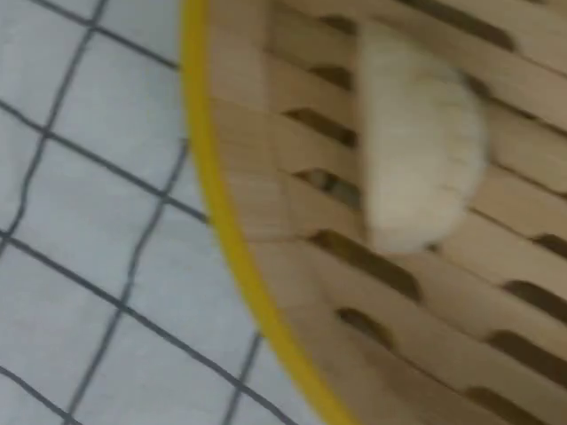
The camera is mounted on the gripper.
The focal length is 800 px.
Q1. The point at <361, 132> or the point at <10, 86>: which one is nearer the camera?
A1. Looks like the point at <361, 132>.

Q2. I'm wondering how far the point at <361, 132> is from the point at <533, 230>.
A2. Estimated: 0.056 m.

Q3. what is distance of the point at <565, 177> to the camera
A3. Depth: 0.207 m.

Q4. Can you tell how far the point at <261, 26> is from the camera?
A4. It's roughly 0.239 m from the lens.

